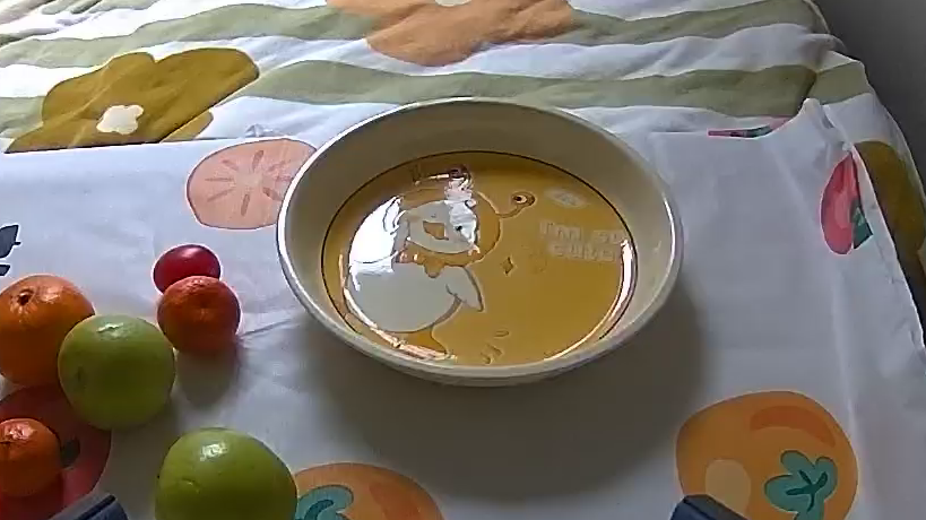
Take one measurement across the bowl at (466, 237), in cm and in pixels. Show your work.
Physical size ≈ 19.9 cm
Edge pixels: (278, 242), (680, 242)
Size in pixels = 680 - 278 = 402 px
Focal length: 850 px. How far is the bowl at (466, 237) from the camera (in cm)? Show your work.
Distance = focal length × physical size / size in pixels = 850 × 19.9 / 402 = 42.1 cm
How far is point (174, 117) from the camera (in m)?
0.855
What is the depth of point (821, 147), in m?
0.463
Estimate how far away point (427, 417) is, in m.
0.381
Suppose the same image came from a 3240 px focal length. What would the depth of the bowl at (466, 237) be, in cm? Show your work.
Distance = focal length × physical size / size in pixels = 3240 × 19.9 / 402 = 160.4 cm
